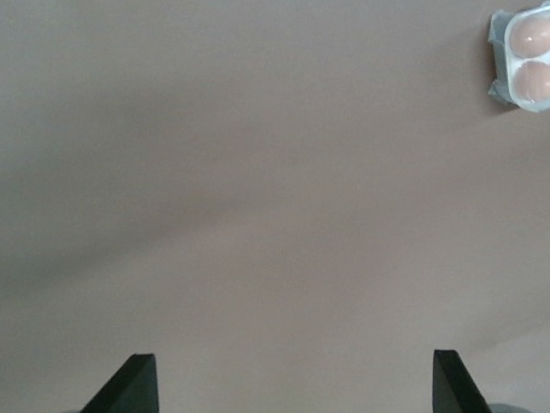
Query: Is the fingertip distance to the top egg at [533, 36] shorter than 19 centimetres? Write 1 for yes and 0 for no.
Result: 0
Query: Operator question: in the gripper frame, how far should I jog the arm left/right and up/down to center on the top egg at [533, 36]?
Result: 21.4 centimetres right and 18.1 centimetres up
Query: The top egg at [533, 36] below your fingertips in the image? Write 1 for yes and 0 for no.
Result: 0
